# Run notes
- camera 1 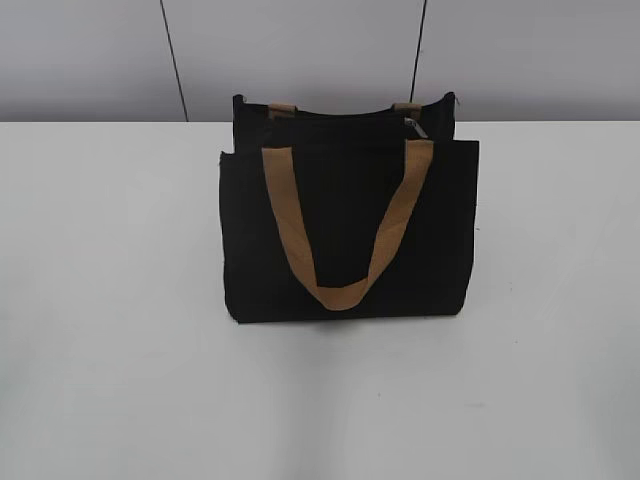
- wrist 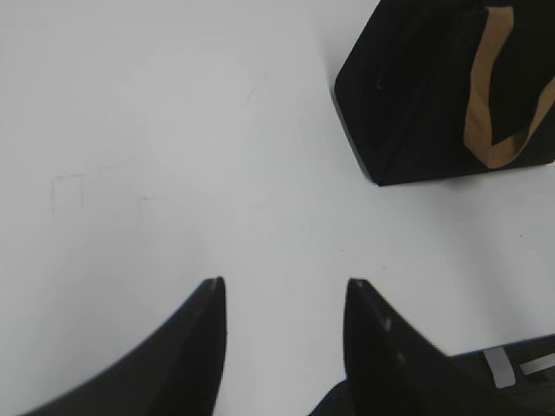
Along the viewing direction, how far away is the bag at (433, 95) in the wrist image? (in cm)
The bag at (433, 95) in the wrist image sits about 34.9 centimeters away.
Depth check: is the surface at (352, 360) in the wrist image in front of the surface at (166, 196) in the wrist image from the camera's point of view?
yes
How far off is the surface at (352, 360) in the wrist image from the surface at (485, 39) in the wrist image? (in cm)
Approximately 29.0 centimeters.
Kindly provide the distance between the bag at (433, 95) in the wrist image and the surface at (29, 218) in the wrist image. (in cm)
roughly 35.1 centimeters
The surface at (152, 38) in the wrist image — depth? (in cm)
51.3 centimeters, roughly.
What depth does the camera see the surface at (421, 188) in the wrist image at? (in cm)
Somewhere near 44.9 centimeters.
